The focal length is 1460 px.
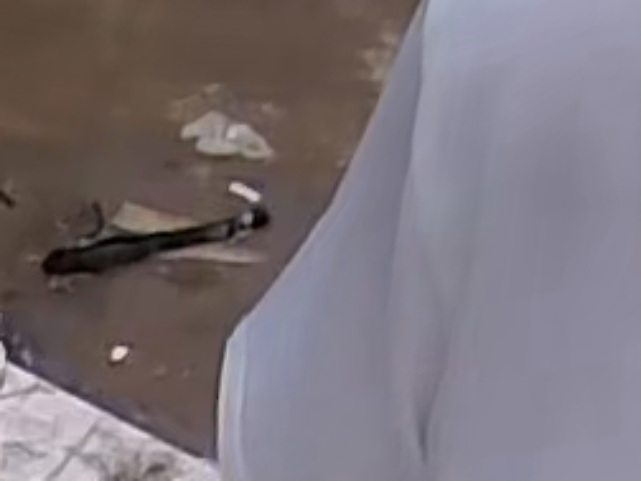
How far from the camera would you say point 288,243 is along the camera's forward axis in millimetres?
2464

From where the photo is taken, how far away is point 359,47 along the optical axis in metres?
2.88

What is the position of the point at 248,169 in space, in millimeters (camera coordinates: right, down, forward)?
(-130, -128, 2618)

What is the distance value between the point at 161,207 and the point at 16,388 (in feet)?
4.14

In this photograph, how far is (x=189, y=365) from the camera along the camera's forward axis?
222.2 centimetres

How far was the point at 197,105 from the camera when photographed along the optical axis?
2.87 m

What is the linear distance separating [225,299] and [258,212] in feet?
0.77

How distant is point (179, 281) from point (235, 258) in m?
0.11

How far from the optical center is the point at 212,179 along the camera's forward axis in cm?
261.9

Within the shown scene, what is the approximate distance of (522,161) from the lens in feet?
0.87

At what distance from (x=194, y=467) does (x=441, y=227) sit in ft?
3.33

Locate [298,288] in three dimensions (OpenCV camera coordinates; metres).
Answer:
(-0.006, 0.013, 0.403)

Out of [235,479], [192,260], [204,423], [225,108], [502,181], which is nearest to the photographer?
[502,181]

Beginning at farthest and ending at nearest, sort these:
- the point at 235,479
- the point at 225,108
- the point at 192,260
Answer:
the point at 225,108
the point at 192,260
the point at 235,479

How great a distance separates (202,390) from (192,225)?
450 millimetres

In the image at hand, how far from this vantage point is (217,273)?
7.941 ft

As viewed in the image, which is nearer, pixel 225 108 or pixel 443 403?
pixel 443 403

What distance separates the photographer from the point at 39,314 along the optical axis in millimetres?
2227

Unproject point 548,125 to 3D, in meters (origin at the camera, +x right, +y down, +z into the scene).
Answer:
(0.040, -0.020, 0.263)

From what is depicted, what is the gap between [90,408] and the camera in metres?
1.30

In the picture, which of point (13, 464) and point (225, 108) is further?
point (225, 108)

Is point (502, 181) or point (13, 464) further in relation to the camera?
point (13, 464)

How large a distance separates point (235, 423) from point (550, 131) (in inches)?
7.95
